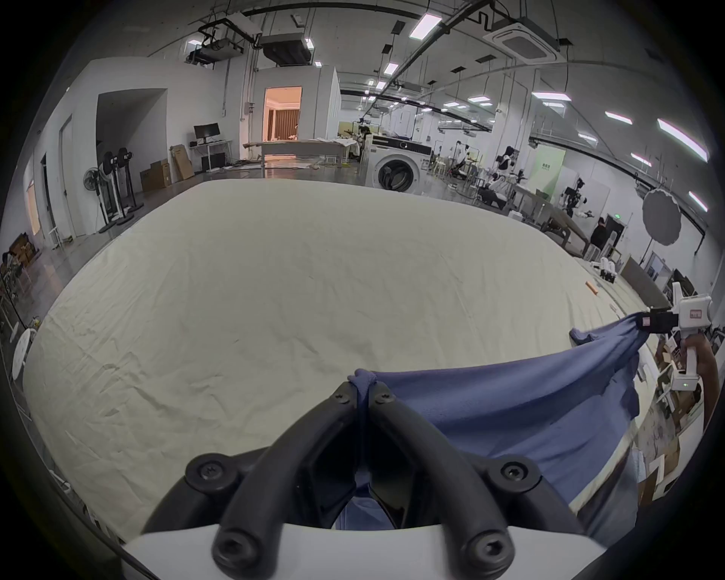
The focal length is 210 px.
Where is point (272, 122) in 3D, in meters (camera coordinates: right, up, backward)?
(-2.873, 5.344, -5.006)

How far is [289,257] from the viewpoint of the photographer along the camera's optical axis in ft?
1.25

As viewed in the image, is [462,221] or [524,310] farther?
[462,221]

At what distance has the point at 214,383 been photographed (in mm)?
181

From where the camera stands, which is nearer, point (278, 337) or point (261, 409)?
point (261, 409)

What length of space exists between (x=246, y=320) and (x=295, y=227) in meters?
0.29

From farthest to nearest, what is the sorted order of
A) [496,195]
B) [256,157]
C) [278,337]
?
[256,157] → [496,195] → [278,337]

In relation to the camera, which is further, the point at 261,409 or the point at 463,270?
the point at 463,270

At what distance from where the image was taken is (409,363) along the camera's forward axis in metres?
0.25

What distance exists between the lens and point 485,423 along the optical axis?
13.1 cm

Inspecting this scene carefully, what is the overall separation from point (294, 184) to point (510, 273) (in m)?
0.85

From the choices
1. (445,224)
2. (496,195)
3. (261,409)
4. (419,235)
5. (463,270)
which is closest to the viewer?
(261,409)

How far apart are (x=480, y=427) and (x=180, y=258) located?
1.734ft

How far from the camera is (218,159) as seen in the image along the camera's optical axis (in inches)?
157.85

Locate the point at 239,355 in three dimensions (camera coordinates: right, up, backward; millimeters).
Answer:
(-142, -76, -214)

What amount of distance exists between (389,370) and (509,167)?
17.968 feet

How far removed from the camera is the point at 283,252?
0.39 meters

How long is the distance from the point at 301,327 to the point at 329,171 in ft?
16.50

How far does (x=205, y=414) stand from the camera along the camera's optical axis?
153 millimetres

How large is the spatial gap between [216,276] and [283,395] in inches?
9.45

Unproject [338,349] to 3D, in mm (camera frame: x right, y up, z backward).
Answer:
(-29, -71, -250)

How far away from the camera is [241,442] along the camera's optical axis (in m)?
0.14

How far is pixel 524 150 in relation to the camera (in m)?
4.68
